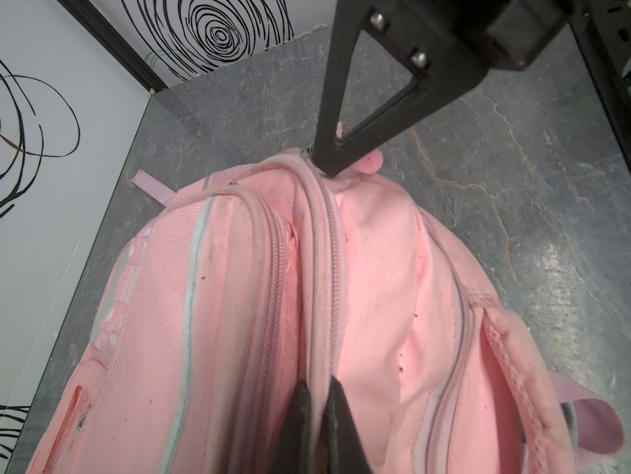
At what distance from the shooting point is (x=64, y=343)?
15.86 inches

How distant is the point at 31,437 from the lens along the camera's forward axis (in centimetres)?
35.8

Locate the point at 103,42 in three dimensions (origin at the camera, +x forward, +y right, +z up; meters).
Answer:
(0.540, -0.425, 0.364)

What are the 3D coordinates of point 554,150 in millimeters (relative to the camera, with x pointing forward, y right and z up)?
(247, 226, 76)

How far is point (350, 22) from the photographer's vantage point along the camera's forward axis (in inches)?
4.04

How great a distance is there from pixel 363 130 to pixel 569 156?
0.238 metres

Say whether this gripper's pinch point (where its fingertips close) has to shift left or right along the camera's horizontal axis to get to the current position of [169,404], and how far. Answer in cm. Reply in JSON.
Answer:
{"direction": "left", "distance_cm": 6.9}

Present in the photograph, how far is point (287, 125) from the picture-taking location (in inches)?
15.63

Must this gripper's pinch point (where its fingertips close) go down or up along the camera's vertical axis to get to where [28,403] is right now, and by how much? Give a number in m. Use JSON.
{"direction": "down", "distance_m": 0.188}

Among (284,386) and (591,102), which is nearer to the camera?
(284,386)

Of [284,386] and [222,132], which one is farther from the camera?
[222,132]

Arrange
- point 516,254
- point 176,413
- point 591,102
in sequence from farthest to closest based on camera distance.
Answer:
point 591,102
point 516,254
point 176,413

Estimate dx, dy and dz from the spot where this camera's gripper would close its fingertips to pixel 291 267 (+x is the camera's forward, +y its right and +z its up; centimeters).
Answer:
(1.9, -1.1, 4.0)

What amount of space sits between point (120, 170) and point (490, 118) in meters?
0.654

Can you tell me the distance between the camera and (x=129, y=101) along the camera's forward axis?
58.8 centimetres

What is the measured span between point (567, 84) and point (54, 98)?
2.440ft

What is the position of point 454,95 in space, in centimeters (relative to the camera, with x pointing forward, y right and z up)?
(10.8, 5.7, 5.4)

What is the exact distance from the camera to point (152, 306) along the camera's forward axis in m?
0.147

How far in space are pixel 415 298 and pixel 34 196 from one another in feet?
1.975

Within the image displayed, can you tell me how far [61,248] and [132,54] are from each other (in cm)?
40.5

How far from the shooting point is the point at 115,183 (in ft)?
1.793

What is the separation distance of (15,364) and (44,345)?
0.035 meters

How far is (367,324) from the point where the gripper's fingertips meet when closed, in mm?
30

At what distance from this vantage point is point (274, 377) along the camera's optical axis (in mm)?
93

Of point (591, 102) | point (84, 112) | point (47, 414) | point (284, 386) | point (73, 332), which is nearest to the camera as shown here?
point (284, 386)

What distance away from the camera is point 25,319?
41.6 centimetres

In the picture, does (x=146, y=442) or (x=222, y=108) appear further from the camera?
(x=222, y=108)
